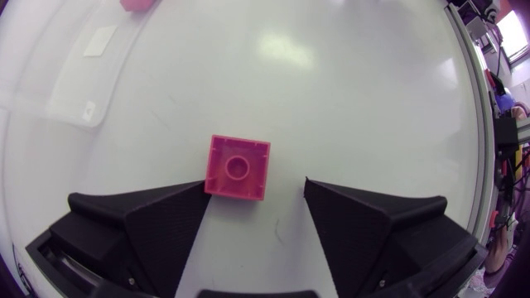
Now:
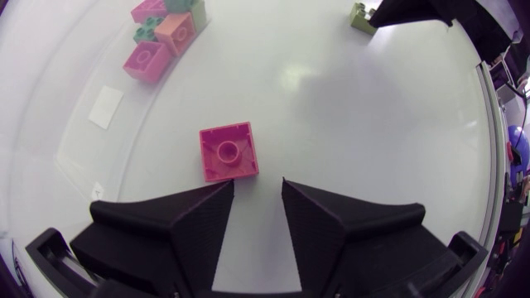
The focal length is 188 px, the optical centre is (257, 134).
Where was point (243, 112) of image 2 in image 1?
[222, 13]
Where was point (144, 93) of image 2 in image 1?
[134, 23]
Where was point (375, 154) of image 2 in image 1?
[342, 38]
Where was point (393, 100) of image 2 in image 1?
[352, 7]
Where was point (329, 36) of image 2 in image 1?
out of view
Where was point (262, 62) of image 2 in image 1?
out of view
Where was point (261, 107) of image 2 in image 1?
[237, 9]
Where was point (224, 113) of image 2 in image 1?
[206, 16]
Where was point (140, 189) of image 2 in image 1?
[131, 87]
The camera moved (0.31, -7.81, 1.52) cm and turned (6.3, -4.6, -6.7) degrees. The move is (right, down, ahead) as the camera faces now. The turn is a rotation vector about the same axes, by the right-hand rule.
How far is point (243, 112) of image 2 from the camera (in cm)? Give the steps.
In image 1: (222, 13)
Lens distortion: too large to triangulate
Depth ≈ 14.0 cm
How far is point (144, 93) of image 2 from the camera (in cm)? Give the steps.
In image 1: (134, 23)
Lens distortion: too large to triangulate
Depth ≈ 14.5 cm
